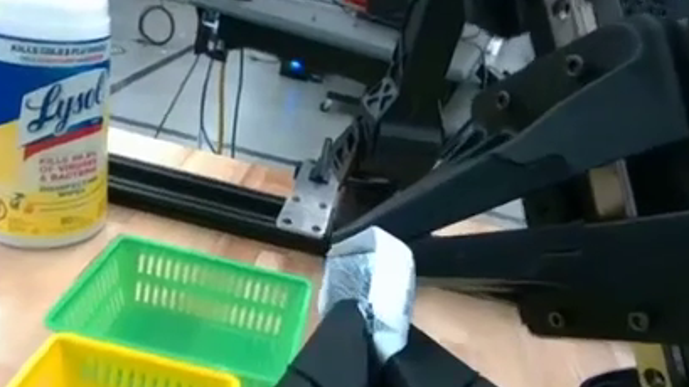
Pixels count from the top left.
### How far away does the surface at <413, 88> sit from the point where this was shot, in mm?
Looks like 472 millimeters.

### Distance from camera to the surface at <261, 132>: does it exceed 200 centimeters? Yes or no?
Yes

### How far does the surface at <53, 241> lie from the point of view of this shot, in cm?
The depth is 45.4 centimeters.

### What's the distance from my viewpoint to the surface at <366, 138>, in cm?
About 49.2 centimeters from the camera.

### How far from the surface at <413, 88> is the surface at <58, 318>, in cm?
About 32.3 centimeters, straight-line.

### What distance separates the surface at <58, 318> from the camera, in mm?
320 millimeters from the camera.

